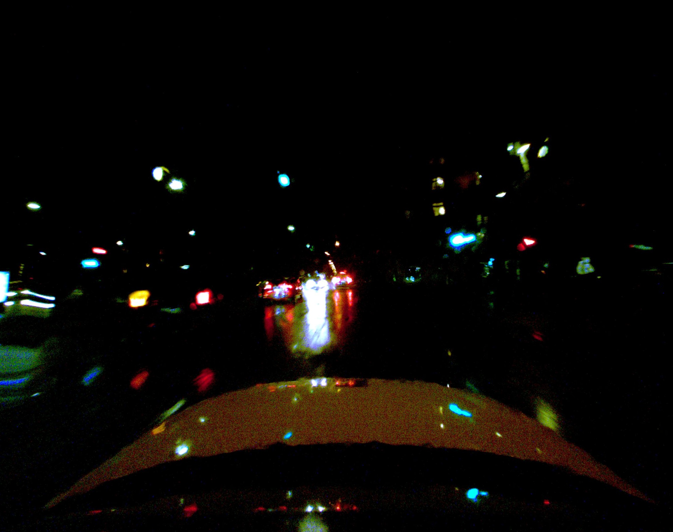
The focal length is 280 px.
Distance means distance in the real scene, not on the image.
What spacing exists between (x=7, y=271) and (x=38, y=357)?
15965 millimetres

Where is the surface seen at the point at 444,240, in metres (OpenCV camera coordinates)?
(14.69, -3.45, 38.23)

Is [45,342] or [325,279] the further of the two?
[325,279]

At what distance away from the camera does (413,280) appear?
130 feet

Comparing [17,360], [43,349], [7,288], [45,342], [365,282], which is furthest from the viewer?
[365,282]

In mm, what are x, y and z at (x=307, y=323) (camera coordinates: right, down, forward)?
(-856, 1663, 8307)

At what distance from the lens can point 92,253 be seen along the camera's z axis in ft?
40.8

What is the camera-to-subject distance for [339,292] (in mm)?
32795

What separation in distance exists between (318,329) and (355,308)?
4.16 m

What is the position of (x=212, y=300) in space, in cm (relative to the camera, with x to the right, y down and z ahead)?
(-317, 87, 727)

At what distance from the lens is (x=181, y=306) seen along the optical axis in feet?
22.7

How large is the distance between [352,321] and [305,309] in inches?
108

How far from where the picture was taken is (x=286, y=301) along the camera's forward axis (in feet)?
53.8

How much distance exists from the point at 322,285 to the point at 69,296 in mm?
26537

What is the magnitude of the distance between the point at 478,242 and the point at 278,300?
30.2 meters

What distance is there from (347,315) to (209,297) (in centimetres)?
441

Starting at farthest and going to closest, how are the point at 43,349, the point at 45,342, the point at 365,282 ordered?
the point at 365,282, the point at 45,342, the point at 43,349

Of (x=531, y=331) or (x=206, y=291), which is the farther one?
(x=206, y=291)

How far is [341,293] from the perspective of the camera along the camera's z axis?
3276 cm

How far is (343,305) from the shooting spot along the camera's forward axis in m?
12.2

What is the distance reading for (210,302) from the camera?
724 centimetres

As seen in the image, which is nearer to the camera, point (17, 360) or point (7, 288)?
point (17, 360)

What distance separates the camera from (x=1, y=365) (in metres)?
5.38
